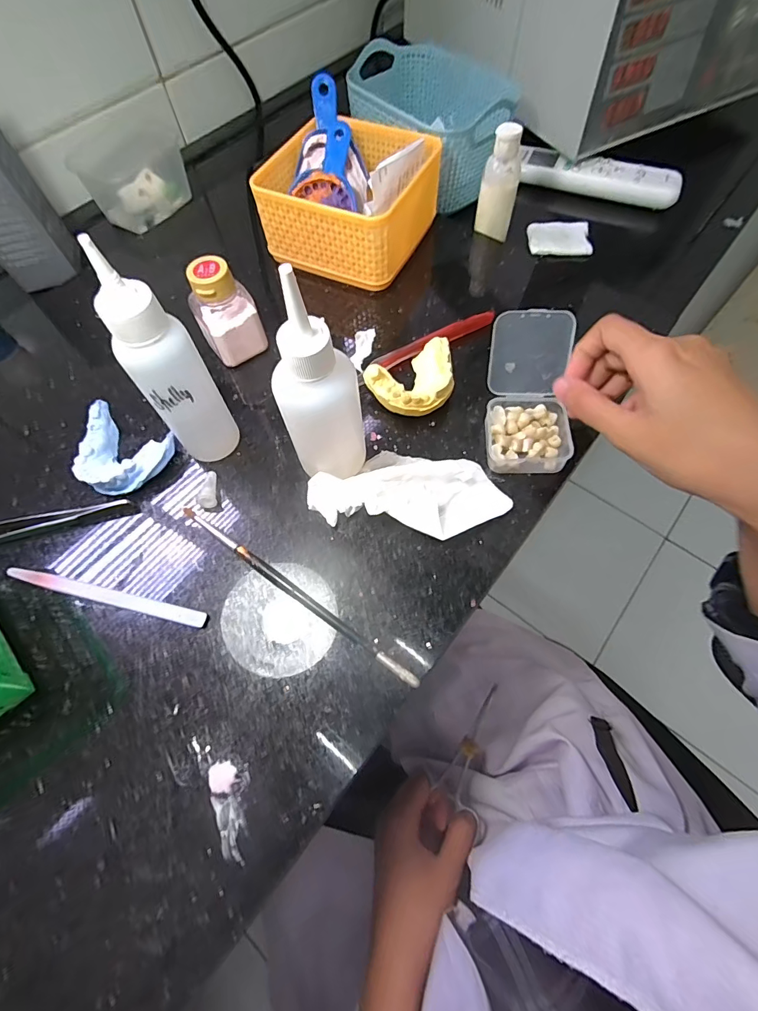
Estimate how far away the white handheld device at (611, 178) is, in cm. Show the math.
Opposite edges: (520, 164), (681, 193)
True span ≈ 17.6 cm
Span in the image = sqrt((681 - 520)^2 + (193 - 164)^2) = 164 px
Focal length ≈ 420 px
Depth = focal length * true span / span in the image = 420 * 17.6 / 164 = 45.1 cm
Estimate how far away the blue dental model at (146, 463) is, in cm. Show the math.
Opposite edges: (87, 413), (175, 455)
True span ≈ 7.0 cm
Span in the image = sqrt((175 - 87)^2 + (455 - 413)^2) = 98 px
Depth = focal length * true span / span in the image = 420 * 7.0 / 98 = 30.0 cm
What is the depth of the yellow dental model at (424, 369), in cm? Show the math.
Opposite edges: (367, 388), (451, 354)
True span ≈ 6.8 cm
Span in the image = sqrt((451 - 367)^2 + (388 - 354)^2) = 91 px
Depth = focal length * true span / span in the image = 420 * 6.8 / 91 = 31.4 cm
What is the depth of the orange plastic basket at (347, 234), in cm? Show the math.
Opposite edges: (249, 184), (439, 184)
True span ≈ 17.6 cm
Span in the image = 439 - 249 = 190 px
Depth = focal length * true span / span in the image = 420 * 17.6 / 190 = 38.9 cm
